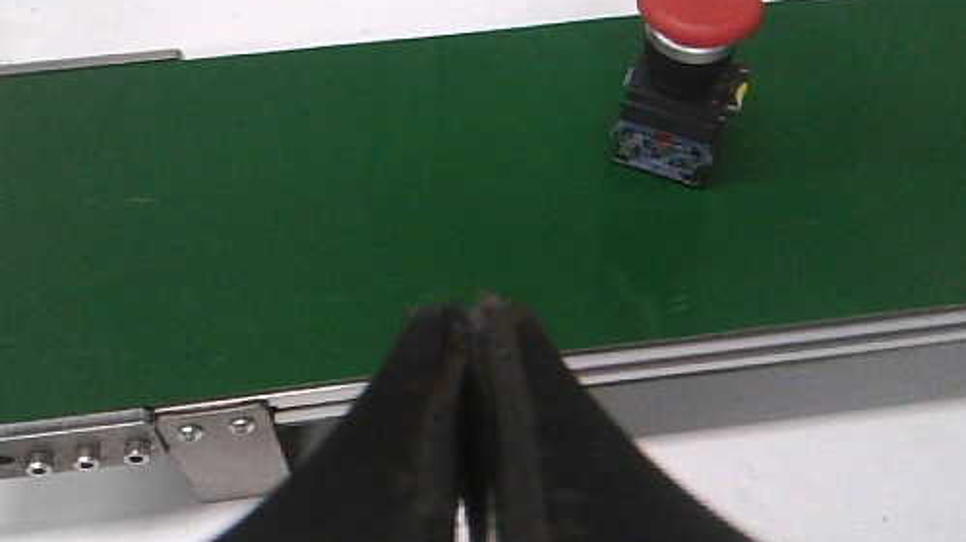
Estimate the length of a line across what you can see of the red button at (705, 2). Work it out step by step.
True size ≈ 3.7 cm
Edges: (637, 2), (761, 2)
Apparent size = 761 - 637 = 124 px
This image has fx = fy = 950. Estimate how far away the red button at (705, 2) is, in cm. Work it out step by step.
Distance from the camera = focal length * true size / apparent size = 950 * 3.7 / 124 = 28.3 cm
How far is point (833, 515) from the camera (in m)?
0.332
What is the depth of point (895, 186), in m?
0.335
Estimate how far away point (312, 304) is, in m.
0.308
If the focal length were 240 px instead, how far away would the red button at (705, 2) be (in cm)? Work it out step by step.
Distance from the camera = focal length * true size / apparent size = 240 * 3.7 / 124 = 7.2 cm
